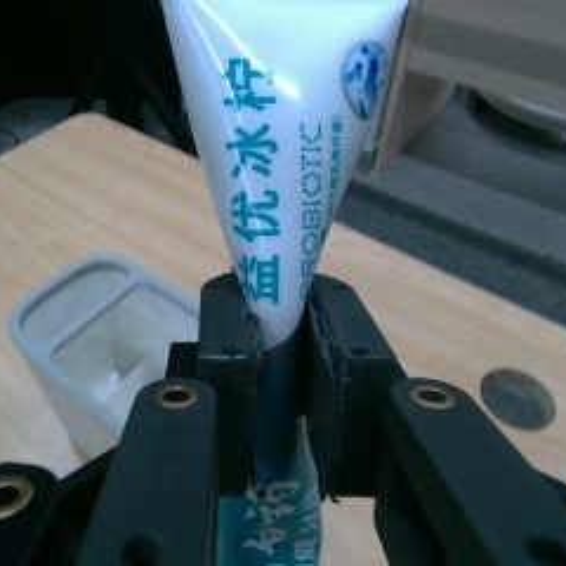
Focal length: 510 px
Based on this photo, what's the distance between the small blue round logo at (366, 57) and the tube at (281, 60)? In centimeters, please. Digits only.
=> 1.2
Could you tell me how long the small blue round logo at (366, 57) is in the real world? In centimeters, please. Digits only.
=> 1.0
